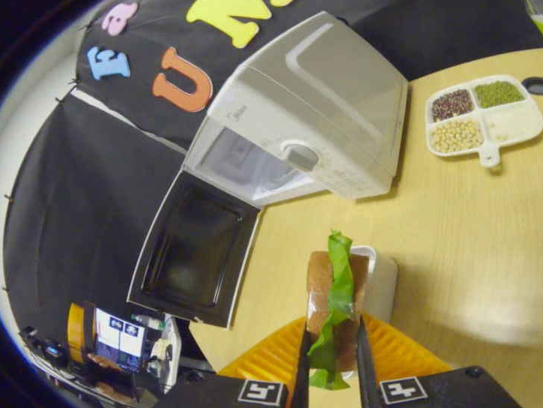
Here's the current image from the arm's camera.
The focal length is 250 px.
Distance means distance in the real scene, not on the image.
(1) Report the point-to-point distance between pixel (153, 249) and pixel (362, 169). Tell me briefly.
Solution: Around 45.1 cm, point to point.
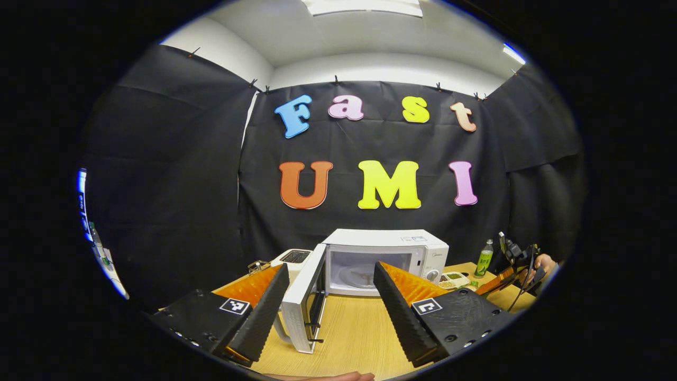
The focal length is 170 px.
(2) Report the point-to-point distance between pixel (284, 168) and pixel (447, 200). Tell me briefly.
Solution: Around 98.1 cm, point to point.
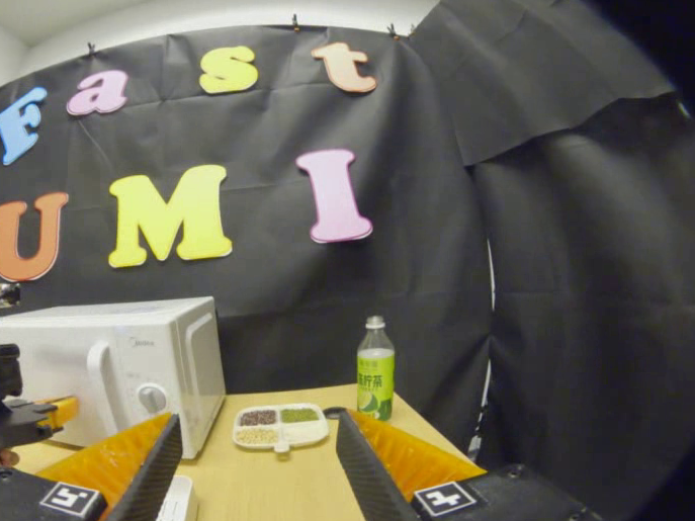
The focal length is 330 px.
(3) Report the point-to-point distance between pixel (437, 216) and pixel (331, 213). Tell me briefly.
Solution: Around 32.2 cm, point to point.
